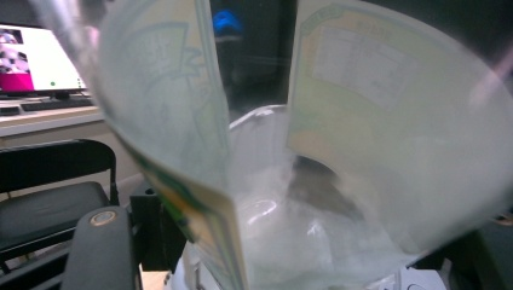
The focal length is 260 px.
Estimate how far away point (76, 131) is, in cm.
148.1
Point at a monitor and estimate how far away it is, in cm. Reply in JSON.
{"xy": [38, 71], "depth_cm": 151.4}
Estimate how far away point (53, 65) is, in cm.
155.9
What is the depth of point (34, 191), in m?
1.291
